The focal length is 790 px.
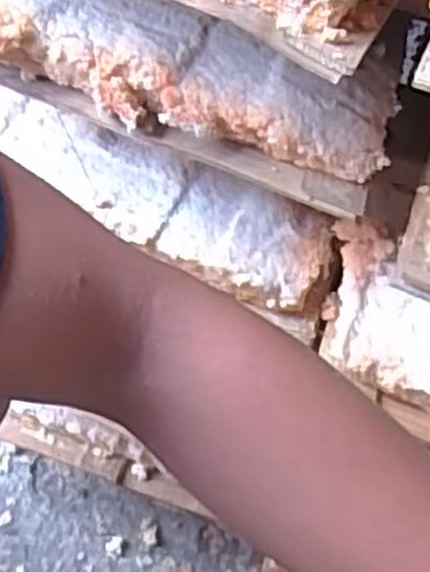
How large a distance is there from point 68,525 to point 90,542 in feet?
0.07

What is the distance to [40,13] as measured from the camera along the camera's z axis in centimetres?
32.9

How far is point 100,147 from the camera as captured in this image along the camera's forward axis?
398 mm

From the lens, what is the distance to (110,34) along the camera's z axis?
0.33m

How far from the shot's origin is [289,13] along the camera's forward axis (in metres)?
0.26

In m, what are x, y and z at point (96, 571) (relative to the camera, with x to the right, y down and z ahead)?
(-0.087, 0.204, 0.619)

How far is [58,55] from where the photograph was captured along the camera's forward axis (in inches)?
13.01

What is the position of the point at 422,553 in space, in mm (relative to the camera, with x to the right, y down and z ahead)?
(59, 75, 247)

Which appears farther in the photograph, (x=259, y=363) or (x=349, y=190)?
(x=349, y=190)

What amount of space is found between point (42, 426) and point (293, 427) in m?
0.36

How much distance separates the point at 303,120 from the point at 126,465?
0.33 m

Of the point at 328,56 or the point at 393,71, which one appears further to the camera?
the point at 393,71

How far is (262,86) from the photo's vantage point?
33.8 cm

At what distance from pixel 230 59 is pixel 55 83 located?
8.1 cm

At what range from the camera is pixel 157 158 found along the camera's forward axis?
0.40 metres

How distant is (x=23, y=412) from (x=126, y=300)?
1.168ft

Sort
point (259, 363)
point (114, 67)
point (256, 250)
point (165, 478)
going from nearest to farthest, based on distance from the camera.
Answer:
point (259, 363)
point (114, 67)
point (256, 250)
point (165, 478)

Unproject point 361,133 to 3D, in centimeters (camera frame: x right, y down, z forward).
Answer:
(6.4, -6.8, 34.5)

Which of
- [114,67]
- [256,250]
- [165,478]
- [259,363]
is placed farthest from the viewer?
[165,478]

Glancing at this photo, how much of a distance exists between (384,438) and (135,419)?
3.04 inches

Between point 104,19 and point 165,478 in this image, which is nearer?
point 104,19

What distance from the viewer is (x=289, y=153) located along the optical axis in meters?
0.34

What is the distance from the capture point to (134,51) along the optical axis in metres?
0.33
